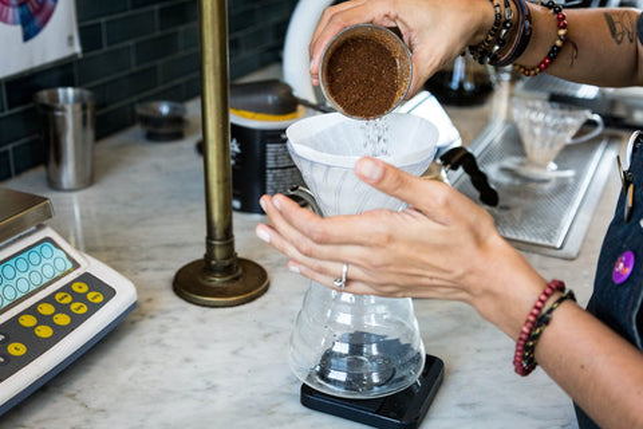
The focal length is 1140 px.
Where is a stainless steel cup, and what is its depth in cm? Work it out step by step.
Location: (67, 136)
Opposite edges: (63, 87), (73, 189)
Apparent size = √((73 - 63)² + (189 - 87)²) = 102 px
Actual size ≈ 12.0 cm
Depth = focal length × actual size / apparent size = 1140 × 12.0 / 102 = 134.1 cm
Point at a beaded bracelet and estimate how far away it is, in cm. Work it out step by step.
Location: (532, 323)
Opposite edges: (515, 369), (552, 280)
Apparent size = √((552 - 515)² + (369 - 280)²) = 96 px
Actual size ≈ 7.1 cm
Depth = focal length × actual size / apparent size = 1140 × 7.1 / 96 = 84.3 cm
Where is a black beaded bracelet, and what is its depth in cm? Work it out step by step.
Location: (539, 331)
Opposite edges: (523, 366), (569, 290)
Apparent size = √((569 - 523)² + (366 - 290)²) = 89 px
Actual size ≈ 6.7 cm
Depth = focal length × actual size / apparent size = 1140 × 6.7 / 89 = 85.8 cm
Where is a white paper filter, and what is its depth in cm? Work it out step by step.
Location: (344, 149)
Opposite edges: (298, 166), (436, 145)
Apparent size = √((436 - 298)² + (166 - 145)²) = 140 px
Actual size ≈ 11.4 cm
Depth = focal length × actual size / apparent size = 1140 × 11.4 / 140 = 92.8 cm
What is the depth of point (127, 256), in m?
1.205
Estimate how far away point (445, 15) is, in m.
1.060
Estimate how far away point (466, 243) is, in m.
0.853
